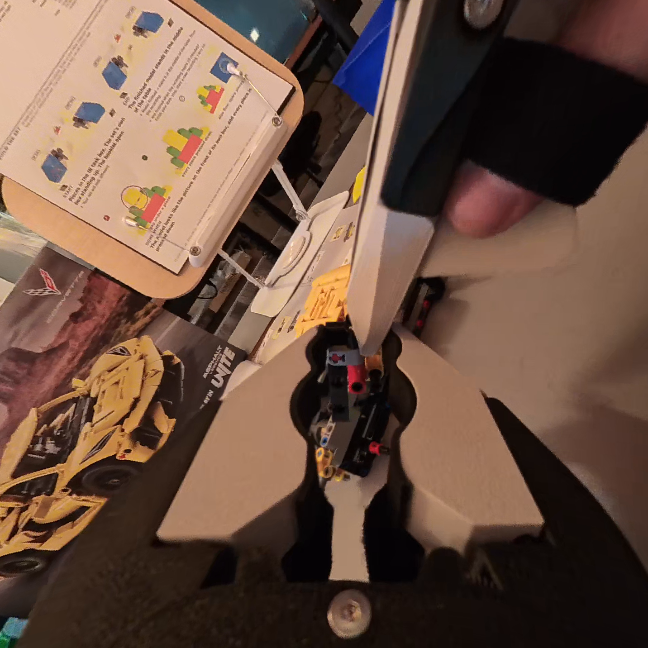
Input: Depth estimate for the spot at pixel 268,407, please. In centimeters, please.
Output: 9.1
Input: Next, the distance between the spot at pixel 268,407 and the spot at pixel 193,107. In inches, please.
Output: 20.2
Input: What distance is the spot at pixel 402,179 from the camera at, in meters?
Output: 0.081
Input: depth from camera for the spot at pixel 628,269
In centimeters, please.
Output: 16.6
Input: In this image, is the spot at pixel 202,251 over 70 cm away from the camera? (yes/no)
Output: No
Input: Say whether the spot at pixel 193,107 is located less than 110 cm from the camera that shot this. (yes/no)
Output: Yes
